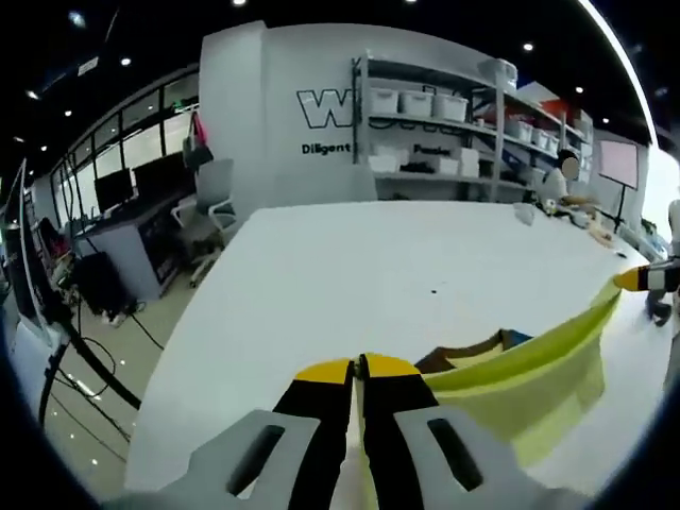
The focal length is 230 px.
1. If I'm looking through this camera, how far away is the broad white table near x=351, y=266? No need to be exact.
about 0.48 metres
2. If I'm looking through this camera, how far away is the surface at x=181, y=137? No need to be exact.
about 2.22 metres
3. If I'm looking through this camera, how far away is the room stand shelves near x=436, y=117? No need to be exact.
about 1.73 metres
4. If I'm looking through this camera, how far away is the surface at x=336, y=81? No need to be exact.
about 1.93 metres
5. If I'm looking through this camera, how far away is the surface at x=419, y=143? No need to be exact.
about 2.37 metres
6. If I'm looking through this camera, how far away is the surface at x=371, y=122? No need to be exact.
about 2.21 metres
